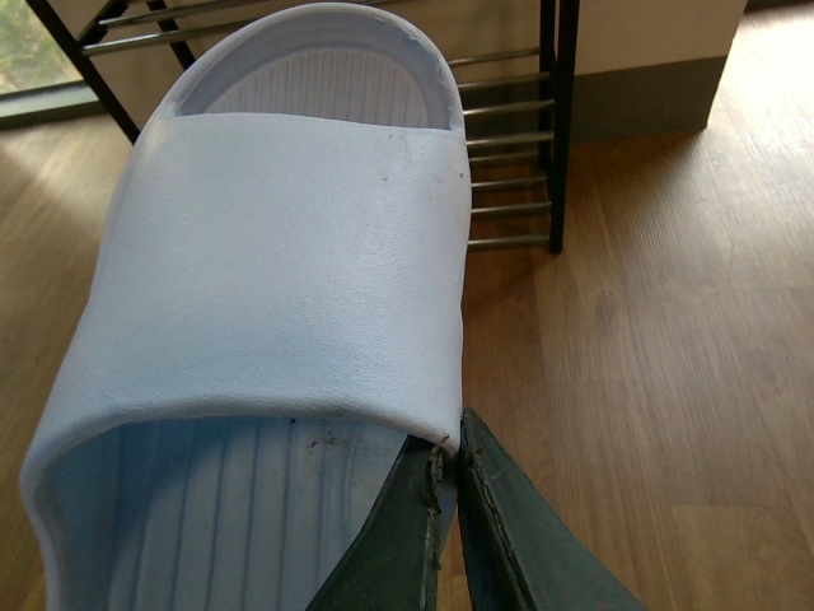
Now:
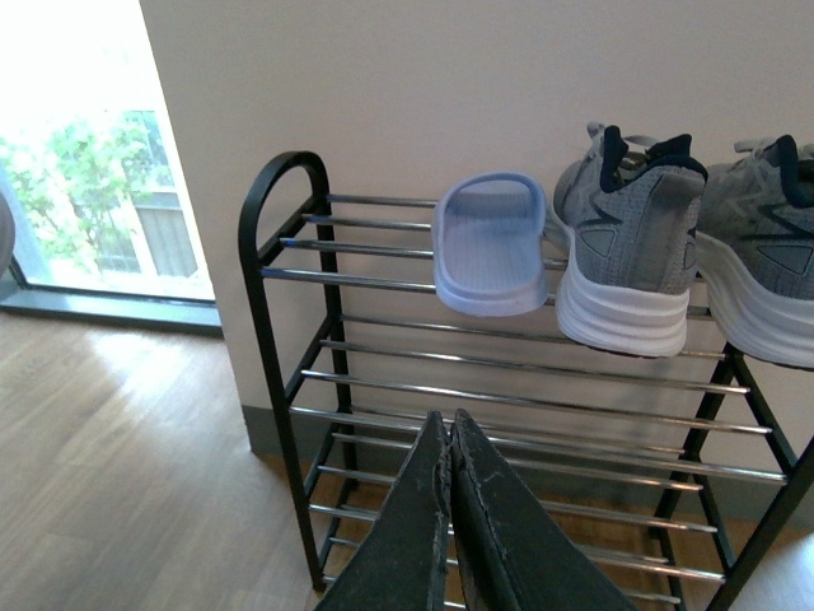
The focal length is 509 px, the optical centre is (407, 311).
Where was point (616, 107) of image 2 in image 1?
out of view
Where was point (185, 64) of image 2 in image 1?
out of view
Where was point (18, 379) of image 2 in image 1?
out of view
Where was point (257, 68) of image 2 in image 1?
out of view
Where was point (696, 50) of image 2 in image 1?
out of view
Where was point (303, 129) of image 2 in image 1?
out of view
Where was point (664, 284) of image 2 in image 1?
out of view
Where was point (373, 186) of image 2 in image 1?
out of view
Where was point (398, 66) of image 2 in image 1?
out of view
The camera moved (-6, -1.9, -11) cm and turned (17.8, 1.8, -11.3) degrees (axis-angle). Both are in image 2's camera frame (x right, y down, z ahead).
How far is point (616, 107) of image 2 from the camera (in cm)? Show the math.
Match in image 1: out of view, so can't triangulate
Depth ≈ 48.7 cm
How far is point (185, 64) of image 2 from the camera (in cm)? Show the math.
Match in image 1: out of view, so can't triangulate
Depth ≈ 53.5 cm
